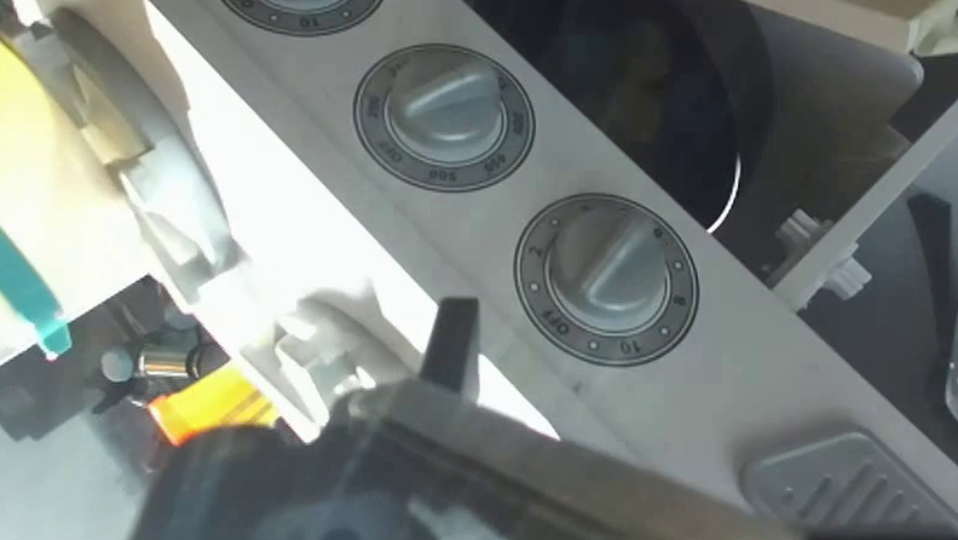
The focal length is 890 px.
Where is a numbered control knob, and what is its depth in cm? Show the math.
Location: (604, 264)
Edge pixels: (518, 280), (696, 280)
Apparent span = 696 - 518 = 178 px
Actual span ≈ 5.5 cm
Depth = focal length * actual span / apparent span = 890 * 5.5 / 178 = 27.5 cm
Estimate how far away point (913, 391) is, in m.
0.503
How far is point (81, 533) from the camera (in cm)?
211.9
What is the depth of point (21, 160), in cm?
32.4
